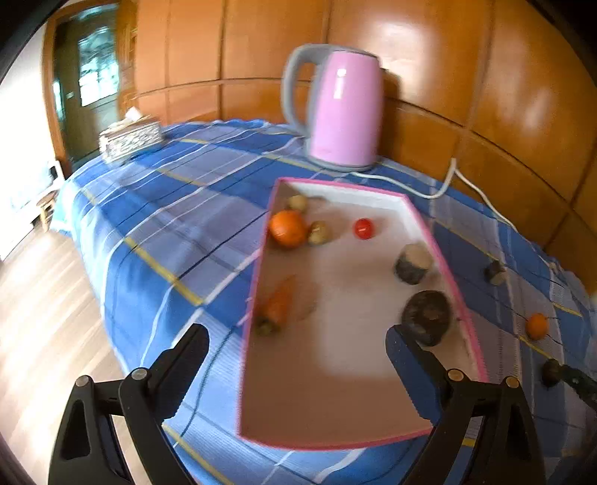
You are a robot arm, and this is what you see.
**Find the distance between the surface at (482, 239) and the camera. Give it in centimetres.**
~32.0 cm.

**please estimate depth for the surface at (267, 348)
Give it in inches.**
~6.4 in.

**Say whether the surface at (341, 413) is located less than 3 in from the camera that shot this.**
No.

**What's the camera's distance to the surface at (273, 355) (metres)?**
~0.160 m.

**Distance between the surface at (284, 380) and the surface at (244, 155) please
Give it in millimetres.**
~431 mm.

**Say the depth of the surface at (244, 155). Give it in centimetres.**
~43.5 cm.

